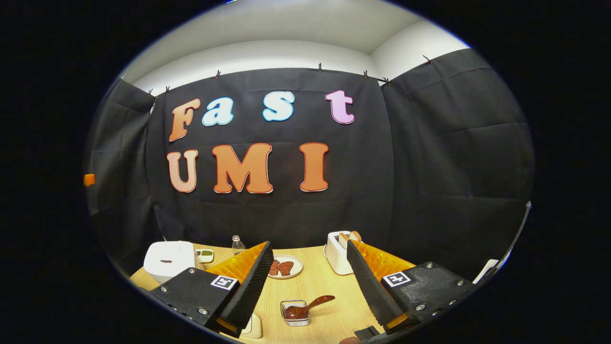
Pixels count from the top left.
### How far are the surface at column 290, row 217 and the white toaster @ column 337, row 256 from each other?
around 40.3cm

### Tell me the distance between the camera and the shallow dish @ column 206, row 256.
around 59.8cm

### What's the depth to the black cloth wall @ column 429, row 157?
around 63.6cm

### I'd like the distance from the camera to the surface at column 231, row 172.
around 78.5cm

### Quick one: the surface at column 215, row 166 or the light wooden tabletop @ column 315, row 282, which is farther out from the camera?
the surface at column 215, row 166

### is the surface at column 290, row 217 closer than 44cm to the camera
nope

